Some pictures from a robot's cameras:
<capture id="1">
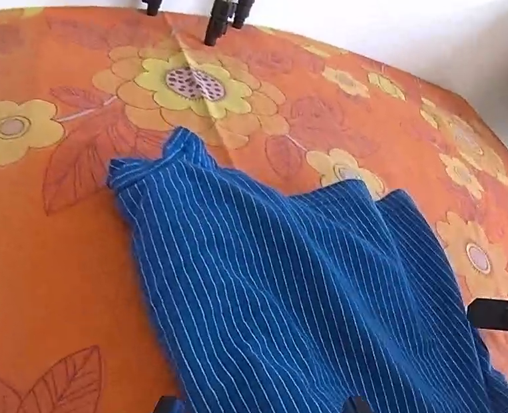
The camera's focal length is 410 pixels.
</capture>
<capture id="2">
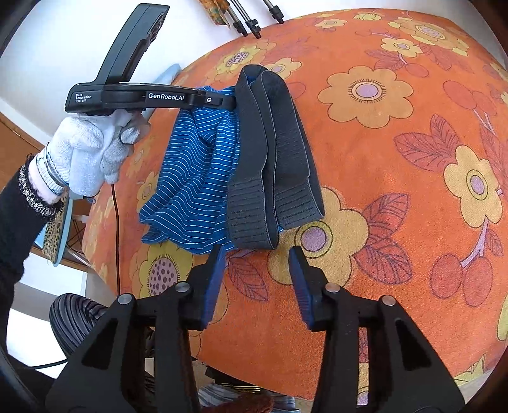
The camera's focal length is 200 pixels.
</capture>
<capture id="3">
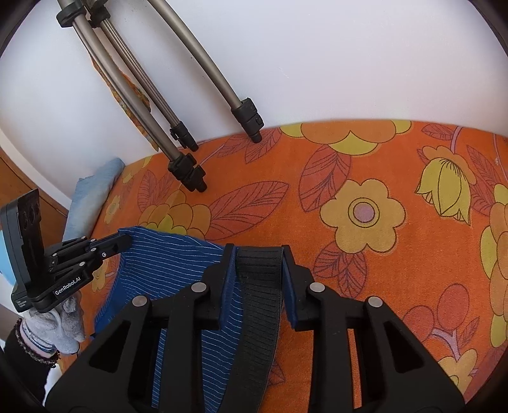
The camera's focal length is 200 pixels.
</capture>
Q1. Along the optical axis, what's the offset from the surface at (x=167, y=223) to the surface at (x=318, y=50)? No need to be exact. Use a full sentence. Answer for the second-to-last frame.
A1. How much farther the surface at (x=318, y=50) is than the surface at (x=167, y=223) from the camera: 5 centimetres.

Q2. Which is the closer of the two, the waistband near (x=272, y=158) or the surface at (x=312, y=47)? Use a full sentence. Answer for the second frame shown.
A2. Looking at the waistband near (x=272, y=158) and the surface at (x=312, y=47), the camera sits closer to the waistband near (x=272, y=158).

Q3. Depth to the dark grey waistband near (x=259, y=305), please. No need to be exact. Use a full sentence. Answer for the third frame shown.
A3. The estimated depth of the dark grey waistband near (x=259, y=305) from the camera is 12 centimetres.

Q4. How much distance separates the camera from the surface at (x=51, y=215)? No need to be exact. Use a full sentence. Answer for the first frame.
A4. The range from the camera to the surface at (x=51, y=215) is 20 centimetres.

